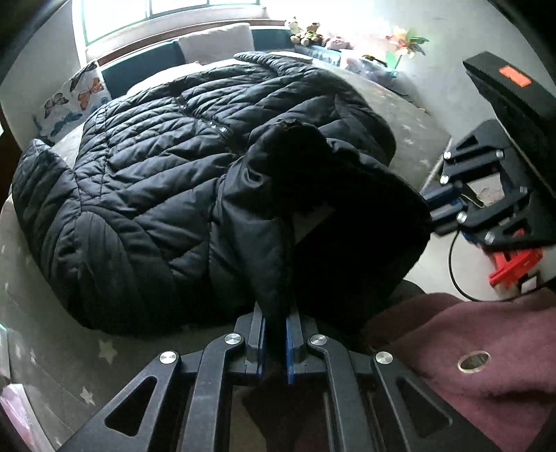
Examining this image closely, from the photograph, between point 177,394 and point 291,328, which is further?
point 291,328

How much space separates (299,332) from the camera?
77mm

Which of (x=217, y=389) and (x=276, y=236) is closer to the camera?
(x=217, y=389)

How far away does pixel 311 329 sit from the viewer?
3.20 inches

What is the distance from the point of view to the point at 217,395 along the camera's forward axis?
4.6cm

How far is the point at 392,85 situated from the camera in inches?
50.61

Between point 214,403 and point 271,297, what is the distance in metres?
0.052

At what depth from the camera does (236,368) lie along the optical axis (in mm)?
62

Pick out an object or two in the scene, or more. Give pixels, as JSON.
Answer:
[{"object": "puffy black jacket", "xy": [145, 180]}, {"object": "window", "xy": [177, 3]}]

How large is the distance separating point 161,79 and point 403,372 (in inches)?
62.06

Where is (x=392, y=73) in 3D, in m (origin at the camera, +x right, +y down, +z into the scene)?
(0.948, -1.378, 1.165)

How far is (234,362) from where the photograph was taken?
65mm

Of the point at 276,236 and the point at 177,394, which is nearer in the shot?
the point at 177,394

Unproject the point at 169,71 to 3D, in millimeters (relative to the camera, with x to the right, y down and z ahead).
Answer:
(-737, -1164, 981)

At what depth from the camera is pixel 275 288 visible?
0.089m

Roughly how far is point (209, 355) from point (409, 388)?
66 mm

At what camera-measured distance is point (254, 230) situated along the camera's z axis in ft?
0.310
